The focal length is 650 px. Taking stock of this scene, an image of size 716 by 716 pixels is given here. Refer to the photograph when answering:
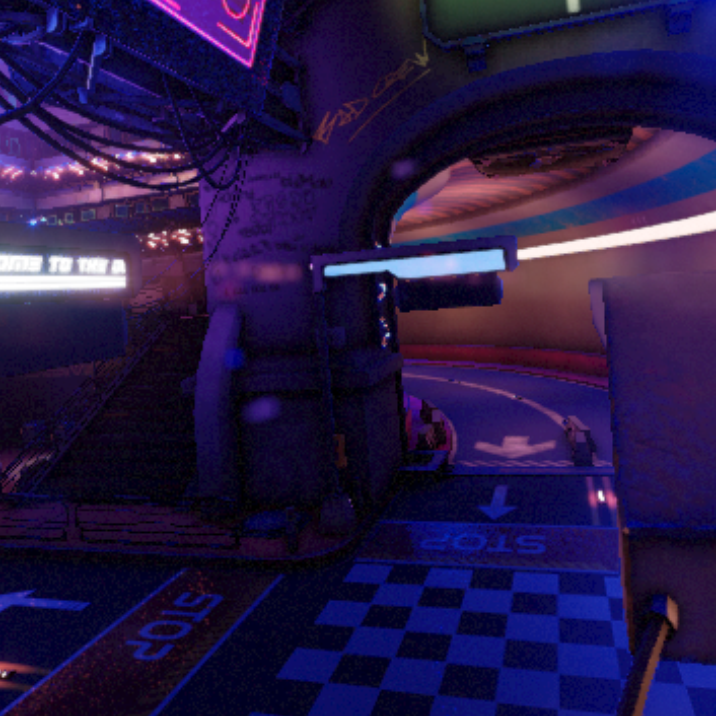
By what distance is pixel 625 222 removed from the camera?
34.9 m

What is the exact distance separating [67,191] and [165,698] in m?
33.3

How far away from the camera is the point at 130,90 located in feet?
48.5

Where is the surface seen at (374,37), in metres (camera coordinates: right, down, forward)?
(0.48, -9.46, 17.98)

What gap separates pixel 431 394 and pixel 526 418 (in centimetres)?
946

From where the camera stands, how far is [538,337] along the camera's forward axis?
46.3m

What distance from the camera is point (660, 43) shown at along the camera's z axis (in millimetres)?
15925

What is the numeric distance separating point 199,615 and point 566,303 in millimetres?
34580

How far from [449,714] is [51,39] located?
1246 centimetres

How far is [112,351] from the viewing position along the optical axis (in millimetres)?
8465

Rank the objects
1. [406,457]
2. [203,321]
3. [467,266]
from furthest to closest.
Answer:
1. [203,321]
2. [406,457]
3. [467,266]

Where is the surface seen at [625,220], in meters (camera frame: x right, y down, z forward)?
(14.48, -7.65, 34.79)

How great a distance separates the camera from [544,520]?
17906 mm

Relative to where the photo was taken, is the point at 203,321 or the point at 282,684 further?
the point at 203,321

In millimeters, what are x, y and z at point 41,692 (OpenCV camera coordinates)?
(-5436, 5616, 11878)

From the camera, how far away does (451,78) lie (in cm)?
1751

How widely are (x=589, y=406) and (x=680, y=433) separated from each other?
108 ft

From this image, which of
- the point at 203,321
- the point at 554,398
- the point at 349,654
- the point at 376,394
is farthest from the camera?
the point at 554,398

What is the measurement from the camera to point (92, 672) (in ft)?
40.6

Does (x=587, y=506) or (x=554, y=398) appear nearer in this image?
(x=587, y=506)

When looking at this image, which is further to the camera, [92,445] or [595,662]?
[92,445]

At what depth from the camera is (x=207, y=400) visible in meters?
19.1

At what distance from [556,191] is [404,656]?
30.4 metres
